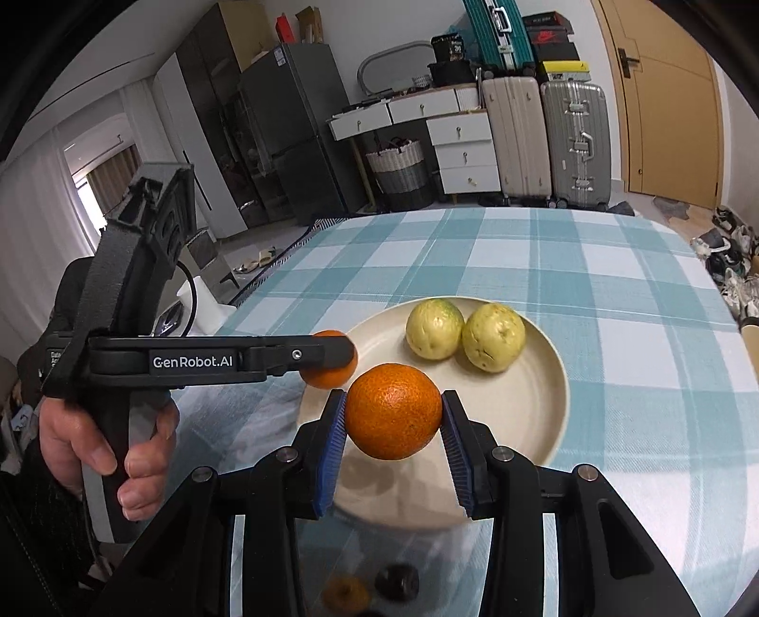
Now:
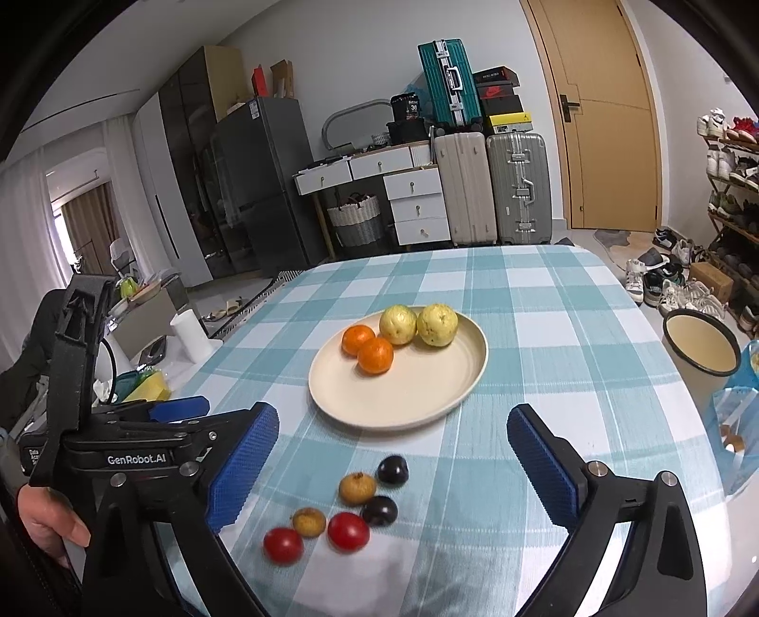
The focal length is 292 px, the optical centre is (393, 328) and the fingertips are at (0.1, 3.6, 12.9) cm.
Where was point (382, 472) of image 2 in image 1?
[382, 583]
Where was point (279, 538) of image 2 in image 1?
out of view
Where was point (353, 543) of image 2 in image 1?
out of view
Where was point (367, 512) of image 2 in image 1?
out of view
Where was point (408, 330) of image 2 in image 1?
[449, 343]
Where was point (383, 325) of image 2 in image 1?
[412, 332]
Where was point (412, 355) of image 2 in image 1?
[453, 379]
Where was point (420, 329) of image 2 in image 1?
[467, 343]
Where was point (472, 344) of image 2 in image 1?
[543, 373]
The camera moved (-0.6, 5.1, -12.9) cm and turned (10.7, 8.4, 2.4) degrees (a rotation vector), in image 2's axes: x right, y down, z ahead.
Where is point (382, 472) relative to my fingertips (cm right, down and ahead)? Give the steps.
In image 1: (382, 583)
Lens distortion: too large to triangulate
Depth by eye: about 21.5 cm
Right of the camera: about -0.9 cm
Down from the camera: about 11.6 cm
Offset = (right, down, depth) - fingertips = (-0.9, 11.6, 21.5) - (0.1, 3.6, 12.9) = (-1.0, 8.0, 8.6) cm
Between the fingers? no
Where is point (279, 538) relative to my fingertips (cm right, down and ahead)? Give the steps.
In image 1: out of view, so can't triangulate
Depth by eye: about 16.2 cm
Right of the camera: about -8.4 cm
Down from the camera: about 15.5 cm
Offset = (right, down, depth) - fingertips = (-8.4, 15.5, 16.2) - (0.1, 3.6, 12.9) = (-8.5, 11.9, 3.3) cm
Between the fingers? no
